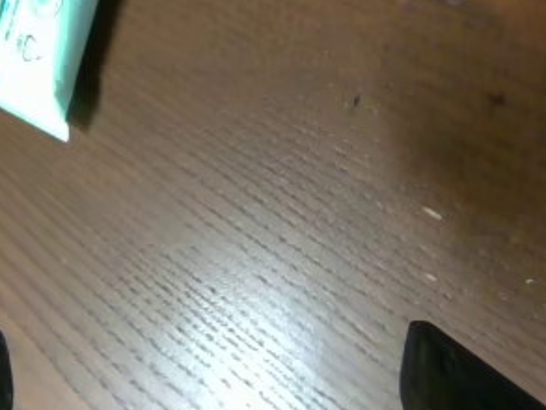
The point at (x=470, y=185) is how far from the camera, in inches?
About 6.8 inches.

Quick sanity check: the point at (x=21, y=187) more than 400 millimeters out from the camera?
No.

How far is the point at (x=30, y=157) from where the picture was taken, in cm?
About 21.9 centimeters.

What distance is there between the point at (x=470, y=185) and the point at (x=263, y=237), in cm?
About 6.2 centimeters.

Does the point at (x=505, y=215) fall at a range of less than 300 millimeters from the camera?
Yes.

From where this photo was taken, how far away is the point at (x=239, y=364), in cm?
About 19.6 centimeters.

